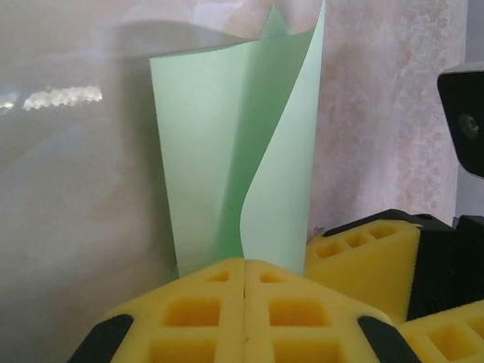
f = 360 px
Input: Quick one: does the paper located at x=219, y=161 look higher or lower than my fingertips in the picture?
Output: Higher
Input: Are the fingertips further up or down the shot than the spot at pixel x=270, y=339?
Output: Up
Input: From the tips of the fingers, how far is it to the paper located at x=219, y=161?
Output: About 3.1 cm
